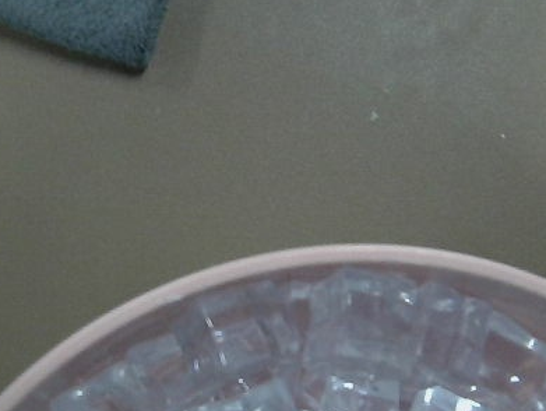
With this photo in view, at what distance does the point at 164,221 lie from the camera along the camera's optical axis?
224mm

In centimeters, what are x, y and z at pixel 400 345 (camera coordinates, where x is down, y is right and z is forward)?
(3.4, 3.1, 15.5)

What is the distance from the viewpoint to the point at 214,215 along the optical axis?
224mm

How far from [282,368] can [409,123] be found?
10.8 centimetres

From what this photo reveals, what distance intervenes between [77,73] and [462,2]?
0.134 m

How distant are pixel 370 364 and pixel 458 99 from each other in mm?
112

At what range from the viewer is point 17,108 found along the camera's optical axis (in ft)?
0.726

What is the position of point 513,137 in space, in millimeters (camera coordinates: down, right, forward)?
(-24, 85, 228)

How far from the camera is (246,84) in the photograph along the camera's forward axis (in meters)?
0.224

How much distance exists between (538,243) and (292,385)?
0.119m

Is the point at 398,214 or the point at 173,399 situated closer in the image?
the point at 173,399

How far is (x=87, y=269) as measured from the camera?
0.732ft

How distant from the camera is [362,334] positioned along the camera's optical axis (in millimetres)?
155

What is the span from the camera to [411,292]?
0.497 ft

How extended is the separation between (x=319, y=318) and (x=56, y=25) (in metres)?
0.128

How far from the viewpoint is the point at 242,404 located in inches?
6.14

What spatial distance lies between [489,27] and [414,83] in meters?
0.033

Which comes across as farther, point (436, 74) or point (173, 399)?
point (436, 74)

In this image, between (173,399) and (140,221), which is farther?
(140,221)

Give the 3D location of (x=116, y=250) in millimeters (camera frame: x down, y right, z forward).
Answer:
(16, -54, 223)

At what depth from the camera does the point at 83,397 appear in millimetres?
152
